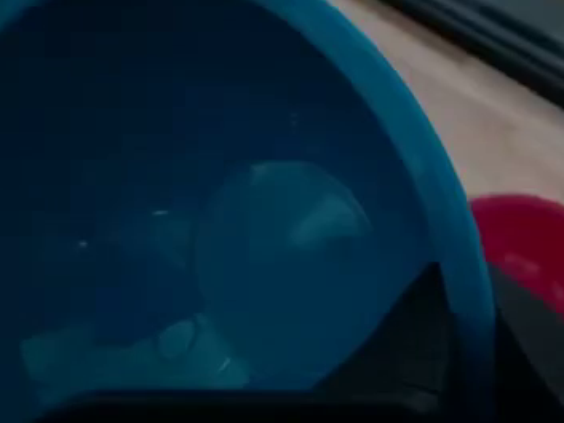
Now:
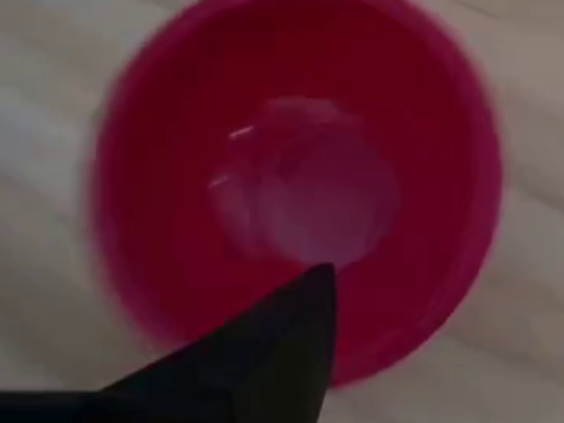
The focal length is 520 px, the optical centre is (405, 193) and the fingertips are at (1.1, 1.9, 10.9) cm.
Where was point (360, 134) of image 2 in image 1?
[549, 287]
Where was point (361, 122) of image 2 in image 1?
[551, 281]
